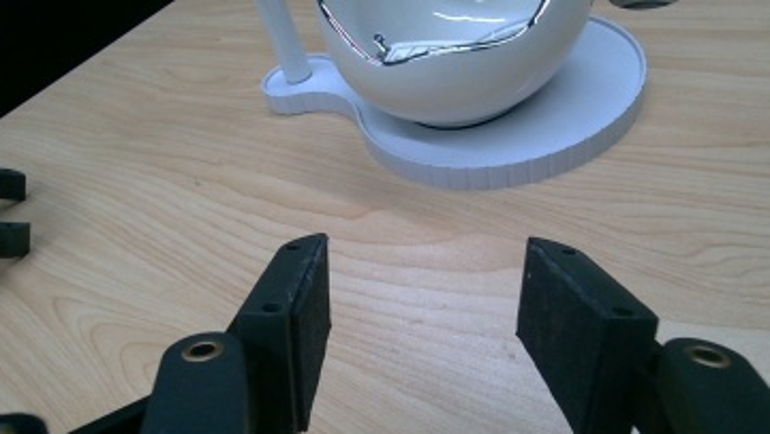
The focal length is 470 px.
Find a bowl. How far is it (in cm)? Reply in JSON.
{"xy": [450, 65], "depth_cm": 19.9}
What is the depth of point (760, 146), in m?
0.216
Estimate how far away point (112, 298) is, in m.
0.258
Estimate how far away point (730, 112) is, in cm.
23.4
